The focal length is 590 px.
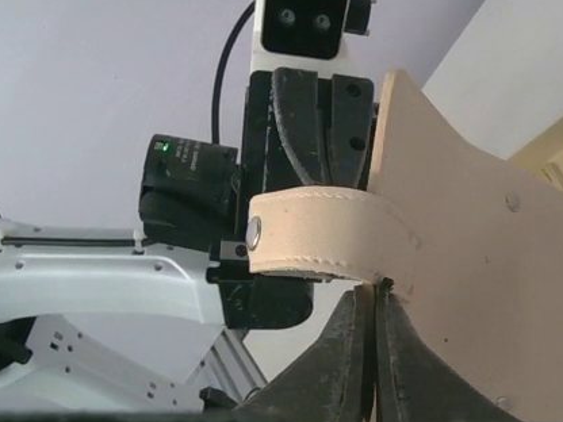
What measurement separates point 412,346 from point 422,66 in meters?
0.918

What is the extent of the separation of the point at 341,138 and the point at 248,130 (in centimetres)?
5.4

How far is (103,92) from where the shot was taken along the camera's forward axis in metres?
0.817

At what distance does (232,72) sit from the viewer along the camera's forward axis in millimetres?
857

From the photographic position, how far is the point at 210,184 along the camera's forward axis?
365 mm

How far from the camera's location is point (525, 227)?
192 mm

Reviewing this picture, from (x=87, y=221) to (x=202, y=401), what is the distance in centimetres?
34.0

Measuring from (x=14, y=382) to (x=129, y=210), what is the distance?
39.3 cm

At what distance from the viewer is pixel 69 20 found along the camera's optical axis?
2.570 feet

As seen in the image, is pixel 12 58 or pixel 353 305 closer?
pixel 353 305

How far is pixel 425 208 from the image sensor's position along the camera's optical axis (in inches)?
6.44

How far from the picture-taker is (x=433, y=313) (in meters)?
0.164

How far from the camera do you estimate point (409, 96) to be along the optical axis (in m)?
0.164

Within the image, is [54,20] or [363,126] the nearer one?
[363,126]

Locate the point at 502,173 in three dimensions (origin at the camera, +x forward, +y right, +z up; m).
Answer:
(0.187, 0.074, 0.013)

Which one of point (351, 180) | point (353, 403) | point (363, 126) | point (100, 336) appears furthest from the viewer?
point (100, 336)

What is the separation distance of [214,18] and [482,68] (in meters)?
0.379

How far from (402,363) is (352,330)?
1.8 centimetres

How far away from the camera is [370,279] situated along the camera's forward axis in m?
0.136

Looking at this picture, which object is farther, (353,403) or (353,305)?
(353,305)

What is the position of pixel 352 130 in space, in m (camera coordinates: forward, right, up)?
(0.273, 0.034, 0.037)

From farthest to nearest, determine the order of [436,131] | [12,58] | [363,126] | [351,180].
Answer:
[12,58]
[363,126]
[351,180]
[436,131]

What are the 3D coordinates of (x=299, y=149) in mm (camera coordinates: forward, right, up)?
(263, 9, 27)
